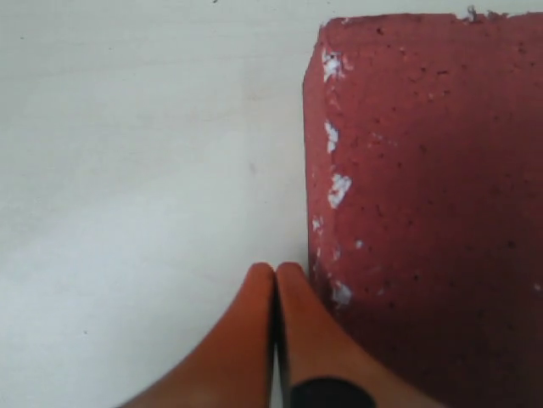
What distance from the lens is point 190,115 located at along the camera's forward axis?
15.7cm

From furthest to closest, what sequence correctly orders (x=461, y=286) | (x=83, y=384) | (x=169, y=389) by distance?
1. (x=83, y=384)
2. (x=461, y=286)
3. (x=169, y=389)

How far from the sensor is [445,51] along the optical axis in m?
0.11

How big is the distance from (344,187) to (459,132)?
0.03 meters

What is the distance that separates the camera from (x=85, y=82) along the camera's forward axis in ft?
0.52

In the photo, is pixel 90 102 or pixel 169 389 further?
pixel 90 102

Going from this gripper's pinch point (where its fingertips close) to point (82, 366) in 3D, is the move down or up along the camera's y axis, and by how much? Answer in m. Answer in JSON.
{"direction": "down", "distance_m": 0.029}

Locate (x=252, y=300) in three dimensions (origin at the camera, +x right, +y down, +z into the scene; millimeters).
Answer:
(-4, 26, 93)

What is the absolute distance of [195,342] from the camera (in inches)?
5.73

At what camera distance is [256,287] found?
0.323 feet

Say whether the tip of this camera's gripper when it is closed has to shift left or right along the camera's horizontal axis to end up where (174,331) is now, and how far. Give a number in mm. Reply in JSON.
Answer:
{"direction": "left", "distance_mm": 35}

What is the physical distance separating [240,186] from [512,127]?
0.09 m

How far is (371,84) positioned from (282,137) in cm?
5.2

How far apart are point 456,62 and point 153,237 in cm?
11.1

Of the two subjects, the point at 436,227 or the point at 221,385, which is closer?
the point at 221,385

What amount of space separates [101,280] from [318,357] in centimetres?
10.1

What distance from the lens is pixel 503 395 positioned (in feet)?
0.34

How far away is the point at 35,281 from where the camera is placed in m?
0.15

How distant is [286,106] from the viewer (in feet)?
0.52

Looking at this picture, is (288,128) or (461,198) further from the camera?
(288,128)

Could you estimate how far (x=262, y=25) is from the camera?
0.16 meters

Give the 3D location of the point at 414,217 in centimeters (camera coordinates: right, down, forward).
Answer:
(3.7, 0.8, 10.7)

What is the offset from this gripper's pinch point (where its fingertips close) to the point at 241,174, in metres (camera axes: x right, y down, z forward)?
(-0.012, -0.036, 0.035)

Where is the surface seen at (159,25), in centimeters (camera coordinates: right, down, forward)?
(-4.2, -6.1, 16.2)

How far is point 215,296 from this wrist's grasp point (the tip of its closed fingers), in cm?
3.6

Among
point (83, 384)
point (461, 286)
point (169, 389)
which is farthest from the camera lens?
point (83, 384)
